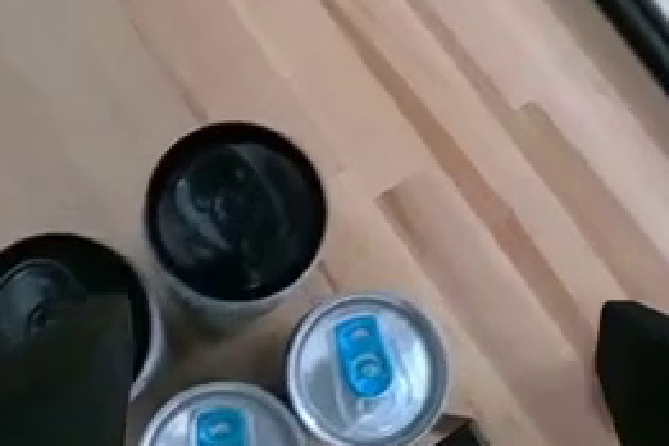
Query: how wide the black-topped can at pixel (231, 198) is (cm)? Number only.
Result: 5.6
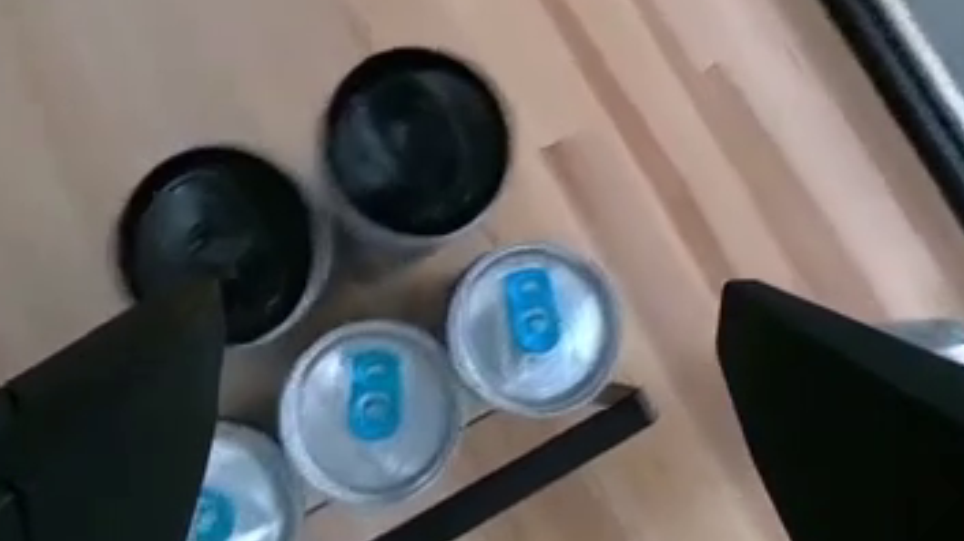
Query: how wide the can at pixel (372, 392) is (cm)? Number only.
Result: 5.1
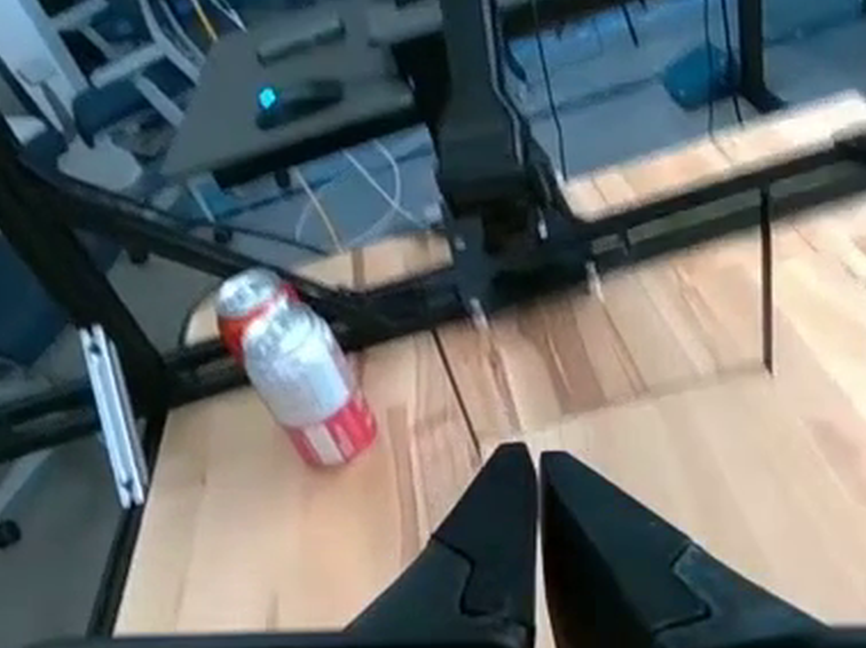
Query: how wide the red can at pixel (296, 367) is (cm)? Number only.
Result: 6.4
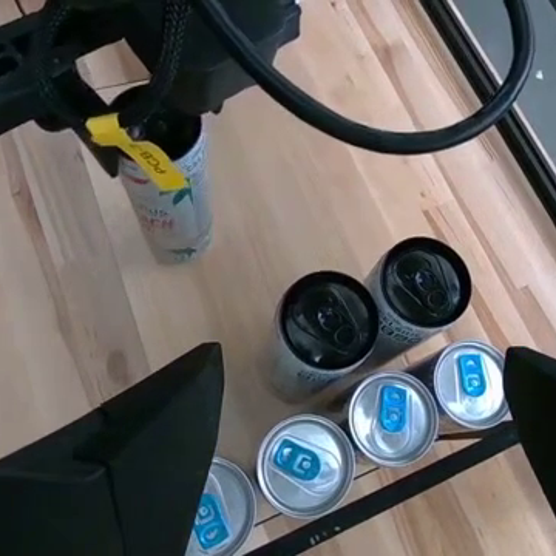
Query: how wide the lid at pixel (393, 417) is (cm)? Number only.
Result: 5.1
